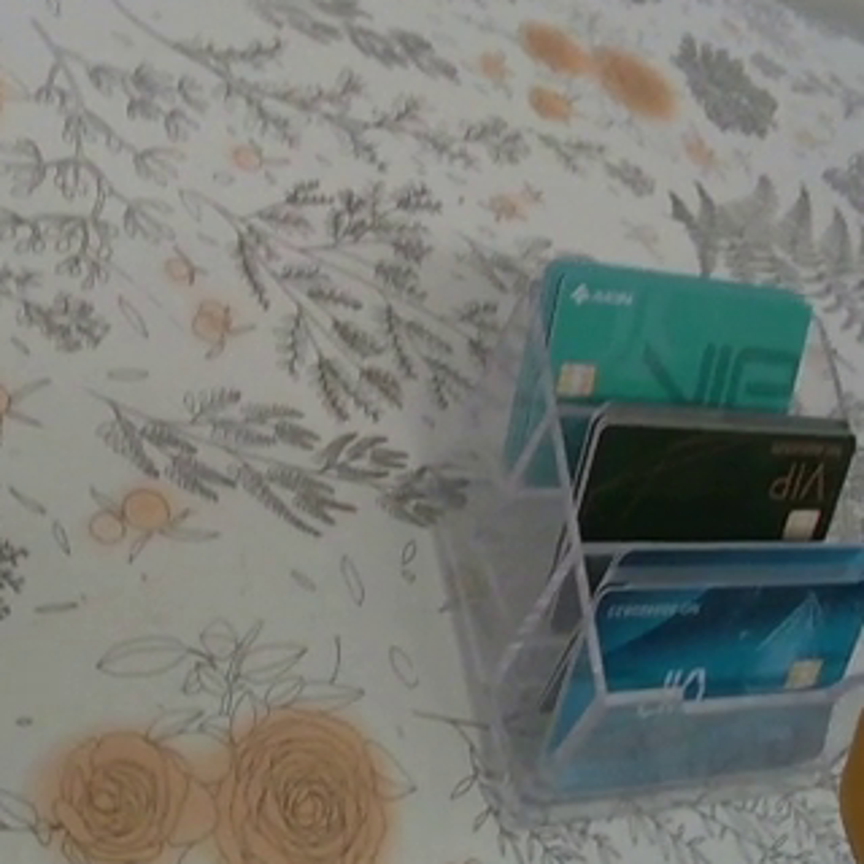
In a 1x2 grid whose cells are indexed by decreasing x, which cell contains the teal card located at (670, 360), column 1 or column 0?
=> column 0
To extend this photo's scene beyond the gripper, continuing away from the black card located at (719, 476), should I add canvas on the left or right edge?
=> left
To open up the sideways distance to the teal card located at (670, 360), should the arm shift right or left as seen by the wrist camera?
=> left
Suppose the black card located at (719, 476) was the goal and the gripper had been traveling to the left as the camera sees it. Has it stopped short or overshot?
=> overshot
